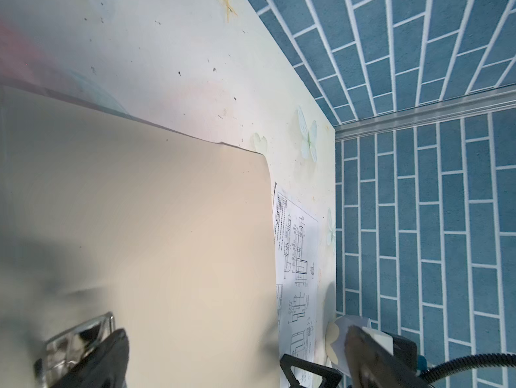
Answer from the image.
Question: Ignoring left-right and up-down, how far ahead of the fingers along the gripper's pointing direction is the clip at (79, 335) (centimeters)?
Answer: 1.4

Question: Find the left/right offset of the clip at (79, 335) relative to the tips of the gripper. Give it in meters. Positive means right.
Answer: -0.080

